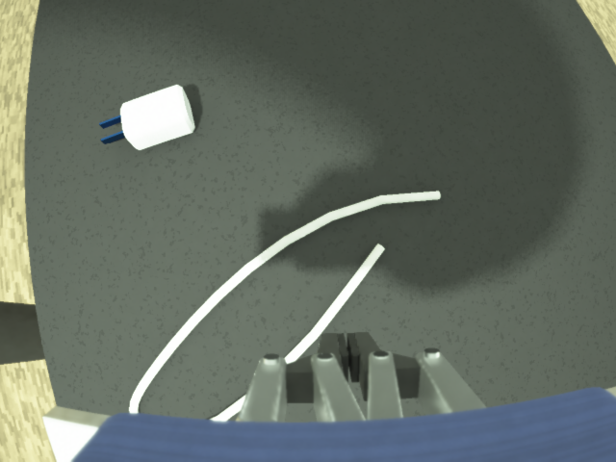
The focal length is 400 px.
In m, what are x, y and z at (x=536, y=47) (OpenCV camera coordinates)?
(0.205, -0.165, 0.291)

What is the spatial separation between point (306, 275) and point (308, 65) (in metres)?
0.15

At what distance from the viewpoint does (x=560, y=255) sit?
0.824 ft

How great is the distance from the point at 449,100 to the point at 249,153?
152mm

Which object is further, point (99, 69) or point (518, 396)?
point (99, 69)

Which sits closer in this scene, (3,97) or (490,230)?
(490,230)

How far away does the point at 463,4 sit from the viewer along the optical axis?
29.7cm

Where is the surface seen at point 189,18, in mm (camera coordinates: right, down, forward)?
(-98, -174, 284)

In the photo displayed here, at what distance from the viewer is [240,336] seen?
235mm

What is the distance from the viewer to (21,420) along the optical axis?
99.2 centimetres

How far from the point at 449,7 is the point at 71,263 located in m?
0.36

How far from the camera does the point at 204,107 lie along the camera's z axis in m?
0.27

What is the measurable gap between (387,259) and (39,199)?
253 millimetres

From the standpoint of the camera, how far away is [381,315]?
24.0 centimetres

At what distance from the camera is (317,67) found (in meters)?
0.28

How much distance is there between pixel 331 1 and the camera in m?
0.29
